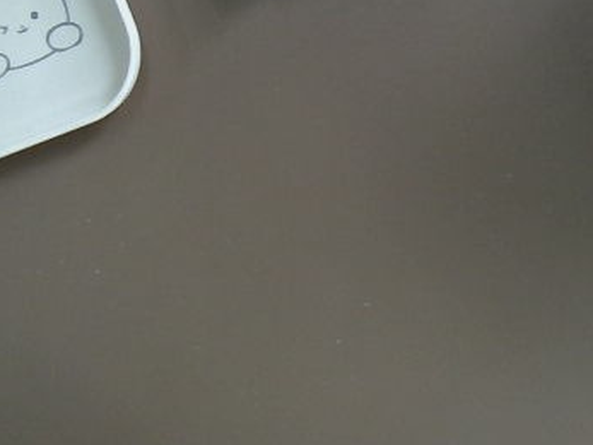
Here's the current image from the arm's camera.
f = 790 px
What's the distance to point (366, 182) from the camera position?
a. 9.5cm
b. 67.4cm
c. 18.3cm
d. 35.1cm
d
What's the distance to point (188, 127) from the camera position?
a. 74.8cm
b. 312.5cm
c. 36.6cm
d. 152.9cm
c
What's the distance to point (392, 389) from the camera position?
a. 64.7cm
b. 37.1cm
b
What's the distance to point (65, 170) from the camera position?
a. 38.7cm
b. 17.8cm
a
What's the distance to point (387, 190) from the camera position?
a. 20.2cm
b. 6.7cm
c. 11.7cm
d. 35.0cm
d
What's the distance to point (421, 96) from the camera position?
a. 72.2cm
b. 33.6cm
b
